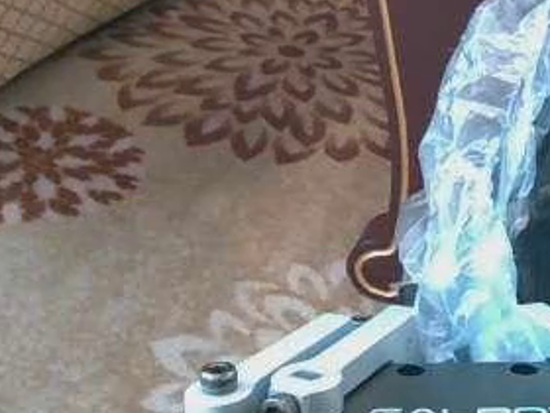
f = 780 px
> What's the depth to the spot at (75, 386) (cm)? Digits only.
66.8
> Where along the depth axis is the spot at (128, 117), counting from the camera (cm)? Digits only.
98.5
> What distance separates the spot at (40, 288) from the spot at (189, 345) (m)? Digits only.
0.148
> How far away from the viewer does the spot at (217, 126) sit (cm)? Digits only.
98.9
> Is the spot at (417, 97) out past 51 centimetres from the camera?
yes
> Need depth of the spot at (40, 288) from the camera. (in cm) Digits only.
74.9
